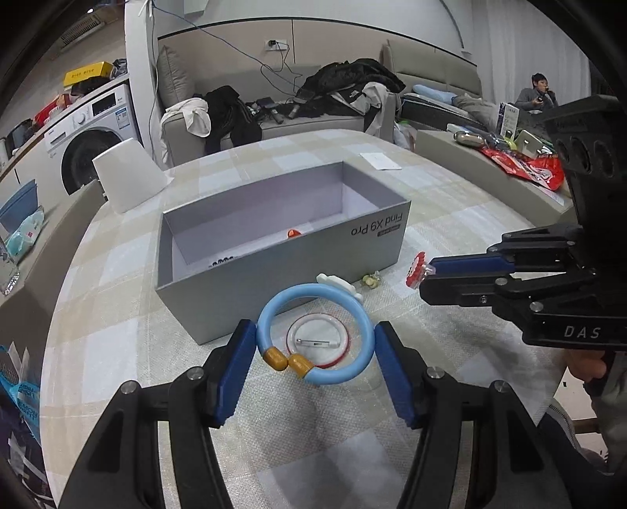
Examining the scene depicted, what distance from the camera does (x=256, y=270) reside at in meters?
0.139

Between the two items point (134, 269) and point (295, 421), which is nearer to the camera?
point (295, 421)

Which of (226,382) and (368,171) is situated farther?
(368,171)

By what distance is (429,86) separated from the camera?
1.701 m

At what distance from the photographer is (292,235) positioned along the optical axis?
7.86 inches

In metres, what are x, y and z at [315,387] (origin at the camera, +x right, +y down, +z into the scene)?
(0.001, 0.074, 0.137)

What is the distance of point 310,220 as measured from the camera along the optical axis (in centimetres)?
25.8

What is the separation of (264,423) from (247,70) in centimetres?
187.9

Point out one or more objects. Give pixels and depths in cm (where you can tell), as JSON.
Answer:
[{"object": "grey box", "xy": [282, 251], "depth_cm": 14.0}, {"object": "counter", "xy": [490, 219], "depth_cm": 26.4}, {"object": "small green trinket", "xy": [370, 279], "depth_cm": 19.1}, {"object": "blue bracelet", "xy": [314, 333]}]

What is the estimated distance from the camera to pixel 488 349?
141 millimetres

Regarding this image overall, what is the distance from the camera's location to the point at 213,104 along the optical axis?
3.235ft

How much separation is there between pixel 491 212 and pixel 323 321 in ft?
0.995

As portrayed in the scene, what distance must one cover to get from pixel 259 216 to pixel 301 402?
0.168m

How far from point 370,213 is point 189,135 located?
3.627ft

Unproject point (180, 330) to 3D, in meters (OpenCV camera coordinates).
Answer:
(-0.107, 0.050, 0.168)

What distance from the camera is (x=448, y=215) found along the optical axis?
10.61 inches

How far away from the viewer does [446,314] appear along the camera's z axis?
169 millimetres
